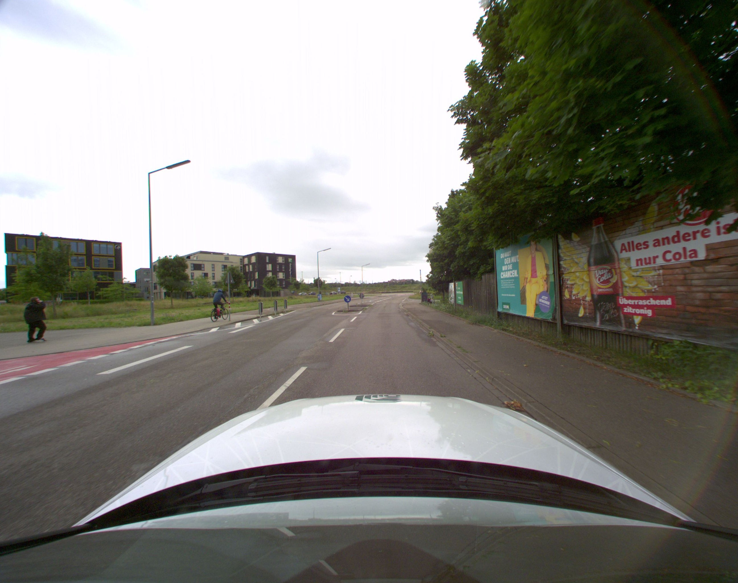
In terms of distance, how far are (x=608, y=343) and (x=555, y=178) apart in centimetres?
450

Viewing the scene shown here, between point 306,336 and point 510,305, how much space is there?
731cm

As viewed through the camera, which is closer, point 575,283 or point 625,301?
point 625,301

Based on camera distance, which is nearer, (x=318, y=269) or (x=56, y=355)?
(x=56, y=355)

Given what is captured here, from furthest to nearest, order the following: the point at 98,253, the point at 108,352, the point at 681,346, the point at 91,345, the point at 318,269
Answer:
the point at 98,253
the point at 318,269
the point at 91,345
the point at 108,352
the point at 681,346

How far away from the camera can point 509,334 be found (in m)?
8.15

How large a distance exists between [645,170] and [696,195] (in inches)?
50.4

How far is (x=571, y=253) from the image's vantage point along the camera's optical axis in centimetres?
650

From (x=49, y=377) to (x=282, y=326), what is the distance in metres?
8.22

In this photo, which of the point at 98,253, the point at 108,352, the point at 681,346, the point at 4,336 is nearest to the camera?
the point at 681,346

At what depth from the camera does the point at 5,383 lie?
5367mm

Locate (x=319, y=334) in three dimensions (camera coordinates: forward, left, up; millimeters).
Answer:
(10321, 2066, -1638)

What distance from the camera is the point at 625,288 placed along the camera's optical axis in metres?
5.16

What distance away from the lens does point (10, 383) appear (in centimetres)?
538

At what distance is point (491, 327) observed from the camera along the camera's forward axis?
9.82 metres

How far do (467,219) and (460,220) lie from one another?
6.2 inches

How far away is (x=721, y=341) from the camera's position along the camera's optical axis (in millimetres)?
3669

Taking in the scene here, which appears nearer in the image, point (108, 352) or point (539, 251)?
point (539, 251)

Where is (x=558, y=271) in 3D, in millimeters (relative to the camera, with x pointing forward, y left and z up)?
(6864, -4573, 456)

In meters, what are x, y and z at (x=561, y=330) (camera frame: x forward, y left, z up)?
(6.66, -4.51, -0.97)

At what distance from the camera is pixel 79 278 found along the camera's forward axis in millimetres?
42819

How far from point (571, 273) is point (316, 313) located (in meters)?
18.4

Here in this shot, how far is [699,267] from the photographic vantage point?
3.95 meters
